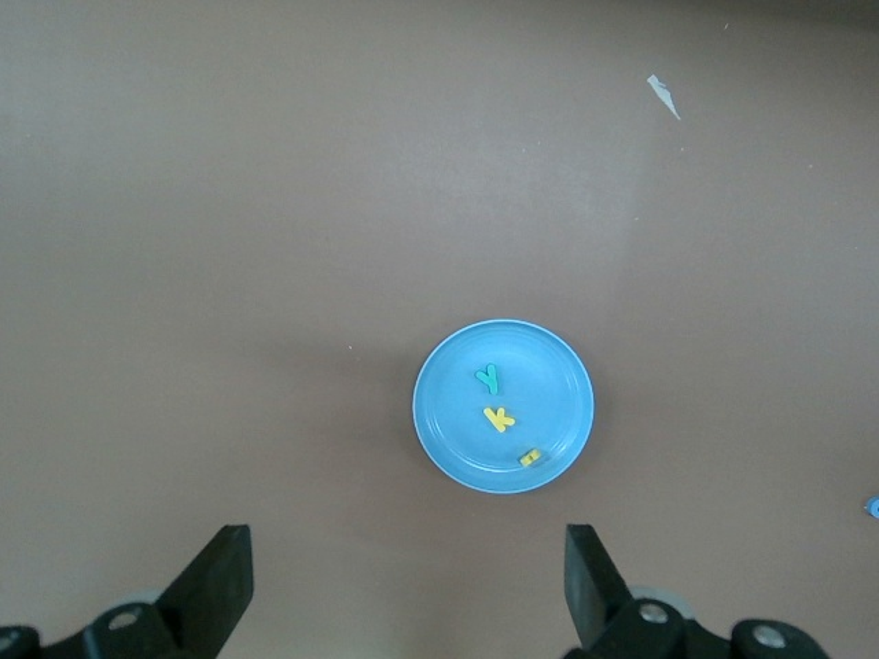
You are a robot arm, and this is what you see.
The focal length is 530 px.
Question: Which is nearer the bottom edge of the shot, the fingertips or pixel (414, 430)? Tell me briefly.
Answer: The fingertips are closer to the bottom edge than pixel (414, 430).

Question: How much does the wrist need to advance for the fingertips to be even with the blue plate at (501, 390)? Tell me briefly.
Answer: The blue plate: 43.4 centimeters.

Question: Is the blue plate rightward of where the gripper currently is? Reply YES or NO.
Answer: YES

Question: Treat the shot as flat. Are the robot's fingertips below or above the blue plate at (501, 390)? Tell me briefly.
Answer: In the shot, the robot's fingertips are below the blue plate at (501, 390).

